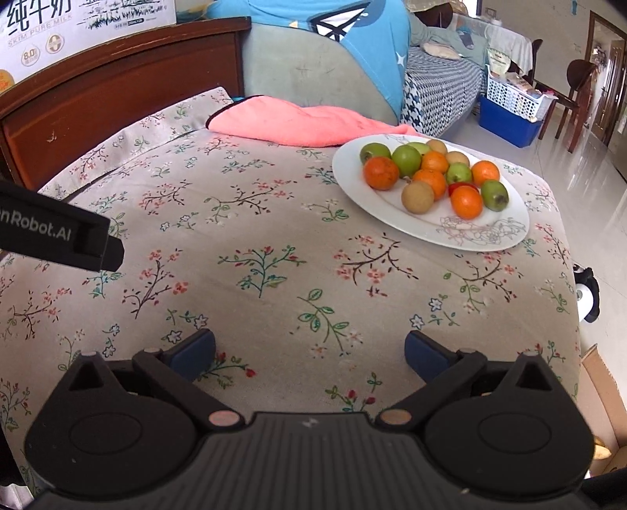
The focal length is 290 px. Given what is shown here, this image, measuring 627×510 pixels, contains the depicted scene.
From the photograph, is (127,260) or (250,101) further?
(250,101)

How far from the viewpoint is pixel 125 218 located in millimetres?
235

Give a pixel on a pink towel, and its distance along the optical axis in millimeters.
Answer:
(290, 122), 329 millimeters

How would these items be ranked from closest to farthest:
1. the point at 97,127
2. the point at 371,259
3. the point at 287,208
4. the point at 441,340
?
the point at 441,340 → the point at 371,259 → the point at 287,208 → the point at 97,127

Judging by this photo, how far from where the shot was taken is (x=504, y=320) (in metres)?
0.17

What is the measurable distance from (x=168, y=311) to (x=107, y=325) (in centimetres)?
4.8

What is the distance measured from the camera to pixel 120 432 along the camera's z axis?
0.143ft

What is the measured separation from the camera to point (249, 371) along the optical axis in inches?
5.69

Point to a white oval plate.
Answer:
[353, 177]

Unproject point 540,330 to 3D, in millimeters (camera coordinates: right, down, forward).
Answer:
(167, 48, 158)

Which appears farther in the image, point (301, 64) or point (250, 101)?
point (301, 64)

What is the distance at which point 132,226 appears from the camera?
0.746 ft

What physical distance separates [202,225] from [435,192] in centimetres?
19.8

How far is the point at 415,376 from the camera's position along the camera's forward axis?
0.470 ft

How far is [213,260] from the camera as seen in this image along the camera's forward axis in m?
0.20

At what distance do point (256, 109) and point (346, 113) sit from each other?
0.401 feet

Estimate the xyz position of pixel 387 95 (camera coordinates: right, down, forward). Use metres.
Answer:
(0.123, -0.265, 0.392)

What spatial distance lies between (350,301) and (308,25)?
45.6 centimetres

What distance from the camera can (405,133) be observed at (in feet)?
1.11
